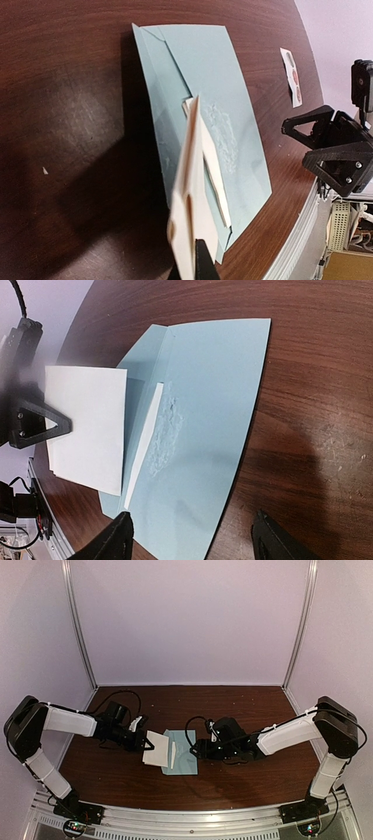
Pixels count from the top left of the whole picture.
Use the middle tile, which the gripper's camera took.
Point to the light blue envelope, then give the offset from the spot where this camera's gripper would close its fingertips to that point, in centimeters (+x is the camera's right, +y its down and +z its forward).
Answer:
(204, 414), offset (1.0, -5.8, 5.8)

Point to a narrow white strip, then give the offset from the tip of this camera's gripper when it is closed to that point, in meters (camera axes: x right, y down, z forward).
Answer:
(143, 443), offset (-0.044, -0.032, 0.088)

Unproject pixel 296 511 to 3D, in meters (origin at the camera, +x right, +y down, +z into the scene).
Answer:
(0.065, 0.057, 0.100)

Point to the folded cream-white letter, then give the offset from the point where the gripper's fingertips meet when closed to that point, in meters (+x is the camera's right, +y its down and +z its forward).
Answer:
[87,426], offset (-0.104, -0.047, 0.089)

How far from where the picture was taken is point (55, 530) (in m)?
0.300

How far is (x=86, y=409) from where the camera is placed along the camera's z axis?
177 mm

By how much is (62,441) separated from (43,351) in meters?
0.458

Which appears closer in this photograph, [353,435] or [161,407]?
[353,435]

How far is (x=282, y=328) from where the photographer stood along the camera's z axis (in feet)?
0.414

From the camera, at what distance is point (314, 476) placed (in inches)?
3.90

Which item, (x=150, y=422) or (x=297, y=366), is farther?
(x=150, y=422)

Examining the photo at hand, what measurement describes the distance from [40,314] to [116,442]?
556 millimetres

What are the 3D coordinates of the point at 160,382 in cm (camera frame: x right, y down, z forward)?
(-2.7, -3.4, 18.3)

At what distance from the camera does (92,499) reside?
0.222 meters

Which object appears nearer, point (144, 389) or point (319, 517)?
point (319, 517)

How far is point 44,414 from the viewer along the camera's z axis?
16.8 cm

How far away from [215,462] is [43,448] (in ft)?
1.522

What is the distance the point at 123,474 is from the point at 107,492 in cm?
2.8

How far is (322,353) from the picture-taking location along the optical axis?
10.7cm

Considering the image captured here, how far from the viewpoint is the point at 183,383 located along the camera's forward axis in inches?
6.58
